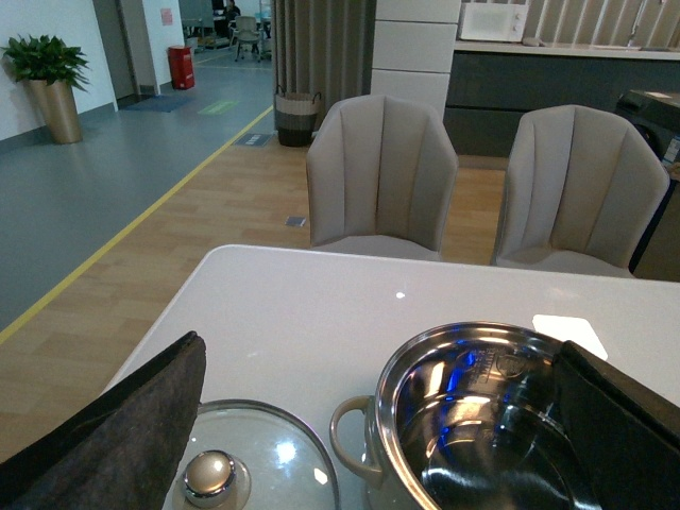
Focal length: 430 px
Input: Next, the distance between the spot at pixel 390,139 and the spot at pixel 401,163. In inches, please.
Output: 3.3 inches
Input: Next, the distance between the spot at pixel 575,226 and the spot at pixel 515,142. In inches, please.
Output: 14.4 inches
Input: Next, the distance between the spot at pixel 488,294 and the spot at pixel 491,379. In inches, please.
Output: 13.3 inches
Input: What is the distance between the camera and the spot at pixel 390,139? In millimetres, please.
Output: 1399 millimetres
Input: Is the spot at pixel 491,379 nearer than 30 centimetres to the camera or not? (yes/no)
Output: no
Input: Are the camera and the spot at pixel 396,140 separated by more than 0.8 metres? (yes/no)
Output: yes
